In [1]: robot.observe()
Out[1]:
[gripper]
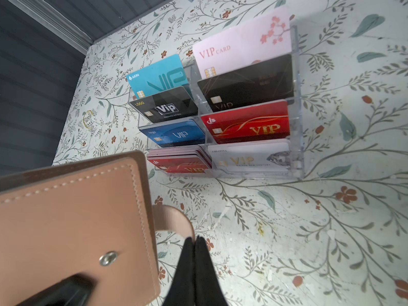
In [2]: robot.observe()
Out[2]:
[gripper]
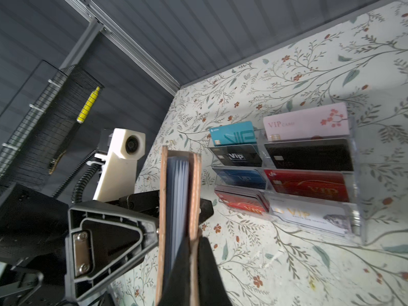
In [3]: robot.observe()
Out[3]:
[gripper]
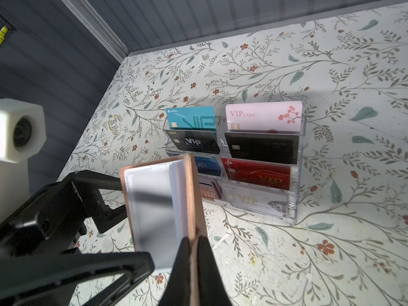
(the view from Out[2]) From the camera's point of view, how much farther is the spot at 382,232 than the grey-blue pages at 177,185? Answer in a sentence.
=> The depth of the spot at 382,232 minus the depth of the grey-blue pages at 177,185 comes out to 0.114 meters.
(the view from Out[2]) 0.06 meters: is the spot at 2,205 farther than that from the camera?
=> Yes
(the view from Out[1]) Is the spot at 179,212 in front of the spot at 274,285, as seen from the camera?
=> Yes
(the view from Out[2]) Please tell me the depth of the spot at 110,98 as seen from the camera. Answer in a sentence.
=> The spot at 110,98 lies at roughly 0.658 meters from the camera.
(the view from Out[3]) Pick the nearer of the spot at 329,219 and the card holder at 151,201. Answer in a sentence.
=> In the depth comparison of the spot at 329,219 and the card holder at 151,201, the closer one is the card holder at 151,201.
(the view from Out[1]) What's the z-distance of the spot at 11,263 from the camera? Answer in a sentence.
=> The spot at 11,263 appears at a camera distance of 0.071 meters.
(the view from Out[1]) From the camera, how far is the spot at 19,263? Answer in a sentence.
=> The spot at 19,263 sits 0.073 meters from the camera.
